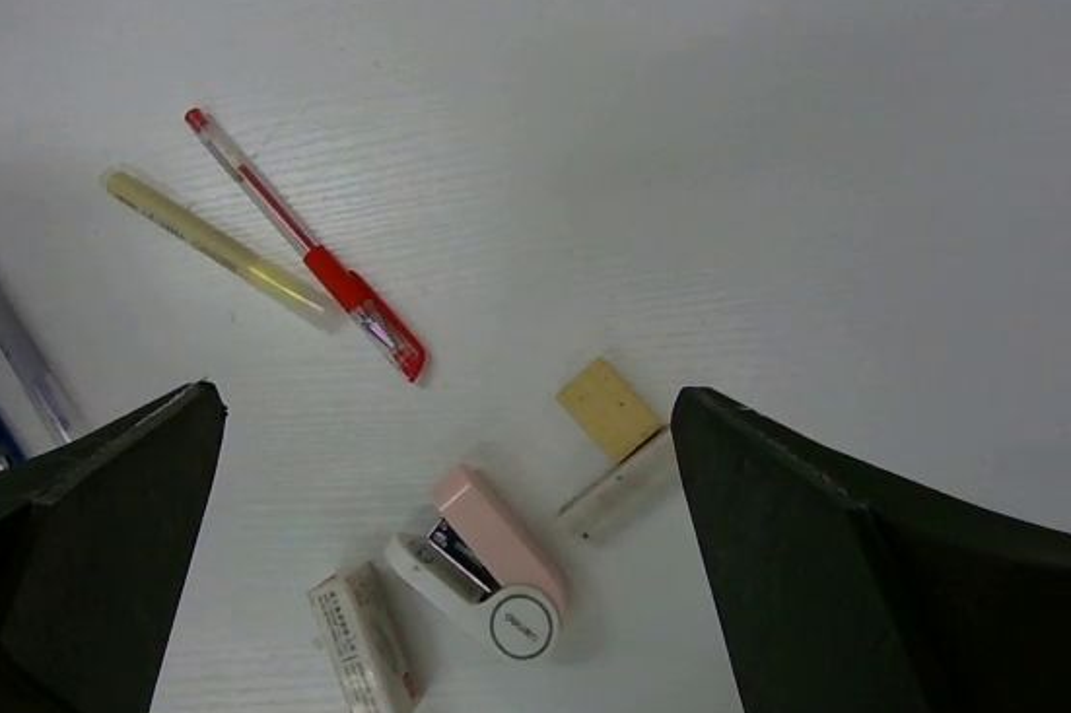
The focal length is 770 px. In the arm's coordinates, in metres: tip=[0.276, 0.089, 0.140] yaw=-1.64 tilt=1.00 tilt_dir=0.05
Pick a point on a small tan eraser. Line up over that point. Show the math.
Small tan eraser: pixel (597, 397)
Where the gripper would land: (516, 400)
Error right in the image ≈ 0.029 m
Error up in the image ≈ 0.001 m
Image right, in the arm's axes = (cos(yaw), sin(yaw)) = (cos(-1.64), sin(-1.64)) = (-0.069, -0.998)
Image up, in the arm's axes = (-sin(yaw), cos(yaw)) = (0.998, -0.069)
Move = error right × image right + error up × image up = 0.029 × (-0.069, -0.998) + 0.001 × (0.998, -0.069) = (-0.001, -0.029) m
New position = tip + move = (0.276, 0.089) + (-0.001, -0.029) = (0.275, 0.060) m
Length of the move = √((-0.001)² + (-0.029)²) = 0.029 m
Lined up already (within 0.02 m)? 0.029 ≥ 0.02, so no
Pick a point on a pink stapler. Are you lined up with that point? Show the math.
Pink stapler: pixel (477, 566)
Where the gripper would land: (516, 400)
Error right in the image ≈ -0.012 m
Error up in the image ≈ -0.056 m
Image right, in the arm's axes = (cos(yaw), sin(yaw)) = (cos(-1.64), sin(-1.64)) = (-0.069, -0.998)
Image up, in the arm's axes = (-sin(yaw), cos(yaw)) = (0.998, -0.069)
Move = error right × image right + error up × image up = -0.012 × (-0.069, -0.998) + (-0.056) × (0.998, -0.069) = (-0.055, 0.016) m
New position = tip + move = (0.276, 0.089) + (-0.055, 0.016) = (0.221, 0.105) m
Length of the move = √((-0.055)² + 0.016²) = 0.057 m
Lined up (within 0.02 m)? 0.057 ≥ 0.02, so no
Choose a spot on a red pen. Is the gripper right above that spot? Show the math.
Red pen: pixel (346, 288)
Where the gripper would land: (516, 400)
Error right in the image ≈ -0.063 m
Error up in the image ≈ 0.044 m
Image right, in the arm's axes = (cos(yaw), sin(yaw)) = (cos(-1.64), sin(-1.64)) = (-0.069, -0.998)
Image up, in the arm's axes = (-sin(yaw), cos(yaw)) = (0.998, -0.069)
Move = error right × image right + error up × image up = -0.063 × (-0.069, -0.998) + 0.044 × (0.998, -0.069) = (0.048, 0.060) m
New position = tip + move = (0.276, 0.089) + (0.048, 0.060) = (0.324, 0.149) m
Length of the move = √(0.048² + 0.060²) = 0.077 m
Lined up (within 0.02 m)? 0.077 ≥ 0.02, so no
